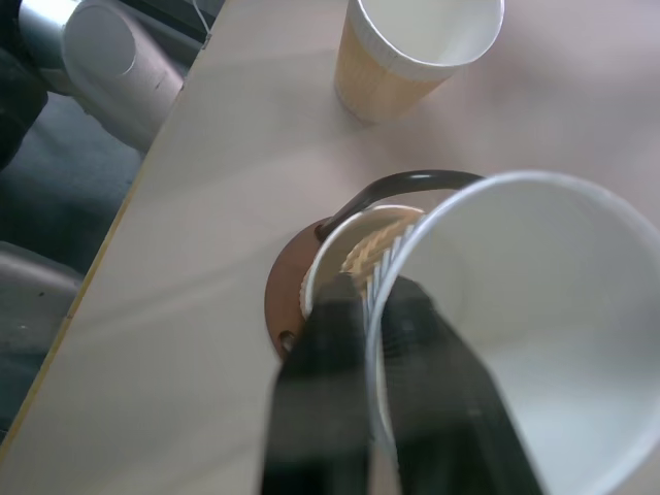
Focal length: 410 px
Prompt: What's the range from the camera to pixel (398, 83)? Tell me briefly.
Response: About 0.215 m from the camera.

Prompt: How far is pixel (248, 77) from me, looking through this camera? Tell me briefly.
Response: Somewhere near 0.261 m.

Prompt: how far is it pixel (275, 236) to pixel (145, 168)
Tell me briefly.
Response: Roughly 0.087 m in a straight line.

